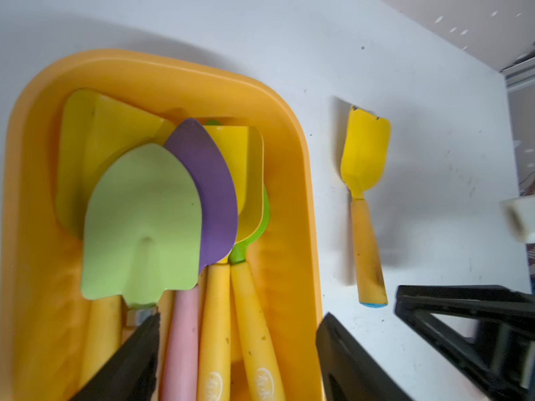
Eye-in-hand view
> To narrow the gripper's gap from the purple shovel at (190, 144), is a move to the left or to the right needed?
left
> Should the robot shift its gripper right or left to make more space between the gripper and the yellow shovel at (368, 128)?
left
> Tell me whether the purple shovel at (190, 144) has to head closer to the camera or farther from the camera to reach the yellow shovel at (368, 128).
farther
